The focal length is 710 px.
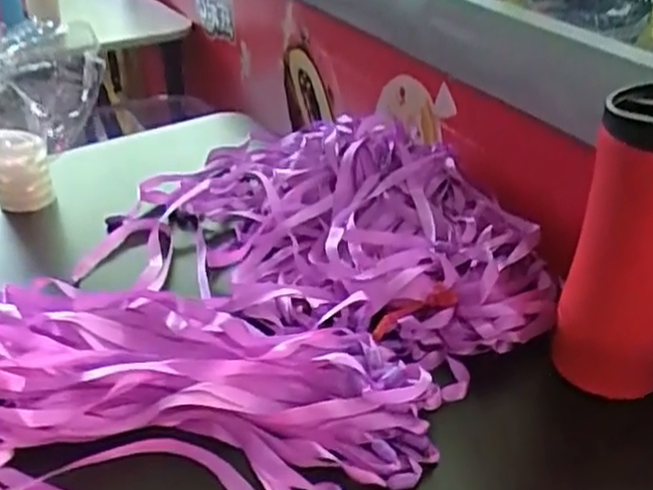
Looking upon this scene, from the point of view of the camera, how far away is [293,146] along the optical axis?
708 millimetres

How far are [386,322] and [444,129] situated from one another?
288 mm

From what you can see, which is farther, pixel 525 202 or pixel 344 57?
pixel 344 57

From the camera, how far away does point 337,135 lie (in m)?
0.63

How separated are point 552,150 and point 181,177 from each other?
1.145 feet

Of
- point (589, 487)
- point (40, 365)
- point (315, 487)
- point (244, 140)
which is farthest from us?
point (244, 140)

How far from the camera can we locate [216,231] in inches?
24.57

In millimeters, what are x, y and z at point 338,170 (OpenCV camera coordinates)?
(10, -63, 597)

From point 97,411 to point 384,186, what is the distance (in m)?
0.29

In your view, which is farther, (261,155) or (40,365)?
(261,155)

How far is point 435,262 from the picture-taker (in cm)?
49.8

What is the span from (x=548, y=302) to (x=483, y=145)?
22.4 centimetres

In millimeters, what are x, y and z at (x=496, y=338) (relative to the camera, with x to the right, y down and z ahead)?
(113, 62, 465)

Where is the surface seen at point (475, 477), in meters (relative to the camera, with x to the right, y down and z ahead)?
(0.099, 0.155, 0.466)

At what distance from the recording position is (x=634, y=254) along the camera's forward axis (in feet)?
1.22

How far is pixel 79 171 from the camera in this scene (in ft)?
2.63

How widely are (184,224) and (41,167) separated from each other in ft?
0.46

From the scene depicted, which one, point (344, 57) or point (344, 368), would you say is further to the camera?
point (344, 57)

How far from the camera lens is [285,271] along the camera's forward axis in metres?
0.55

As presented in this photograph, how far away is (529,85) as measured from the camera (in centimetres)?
78.2

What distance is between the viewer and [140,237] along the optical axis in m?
0.61

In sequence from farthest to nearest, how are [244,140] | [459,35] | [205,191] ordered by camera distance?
[244,140]
[459,35]
[205,191]

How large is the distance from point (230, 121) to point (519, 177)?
0.36 metres
